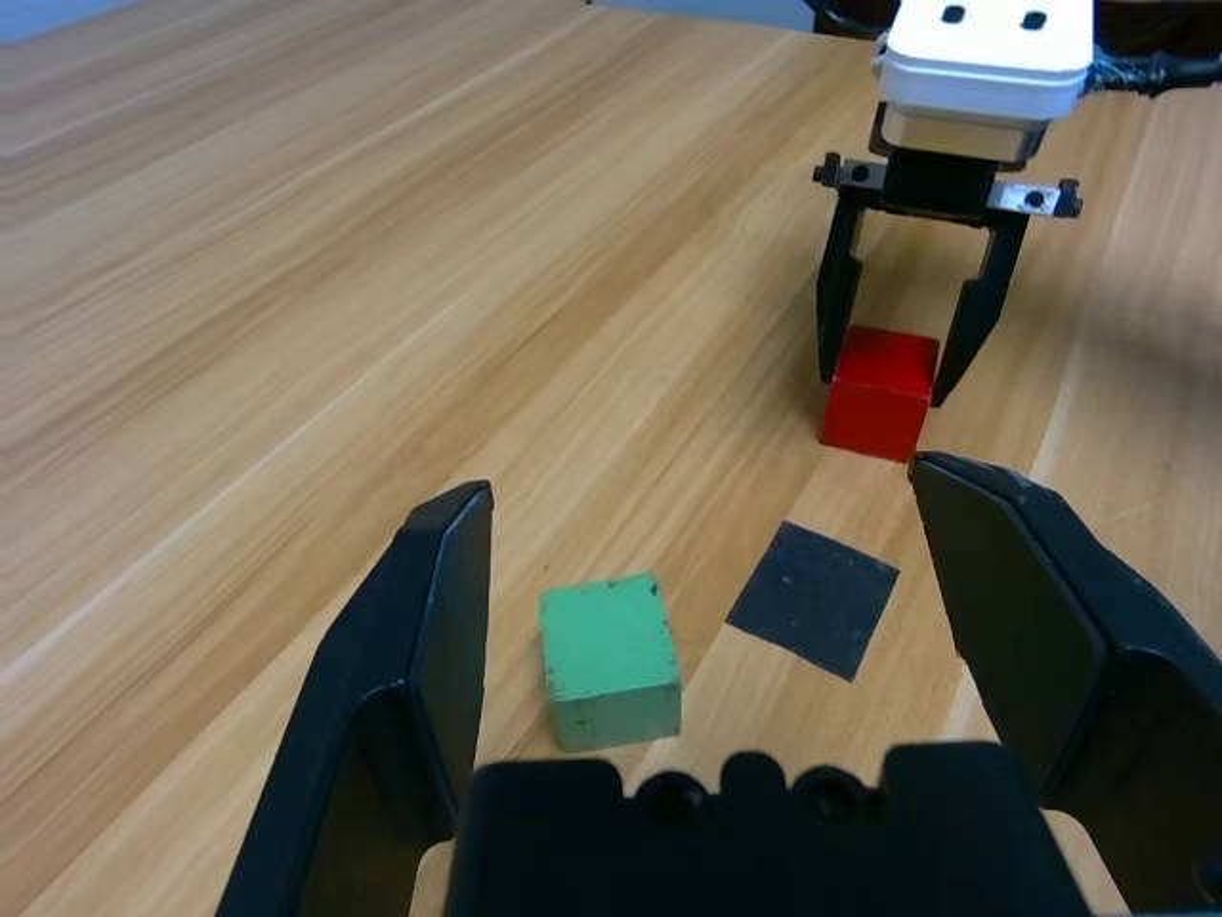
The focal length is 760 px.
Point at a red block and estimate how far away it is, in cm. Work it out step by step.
Position in the image: (881, 396)
Endpoints: (866, 454), (894, 333)
Apparent size = √((894 - 866)² + (454 - 333)²) = 124 px
Actual size ≈ 5.5 cm
Distance = focal length · actual size / apparent size = 760 · 5.5 / 124 = 33.7 cm
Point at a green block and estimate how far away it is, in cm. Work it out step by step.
Position in the image: (608, 644)
Endpoints: (597, 584), (622, 742)
Apparent size = √((622 - 597)² + (742 - 584)²) = 160 px
Actual size ≈ 5.2 cm
Distance = focal length · actual size / apparent size = 760 · 5.2 / 160 = 24.7 cm
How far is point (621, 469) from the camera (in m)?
0.331
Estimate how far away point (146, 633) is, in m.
0.277
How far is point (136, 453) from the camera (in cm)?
34.0
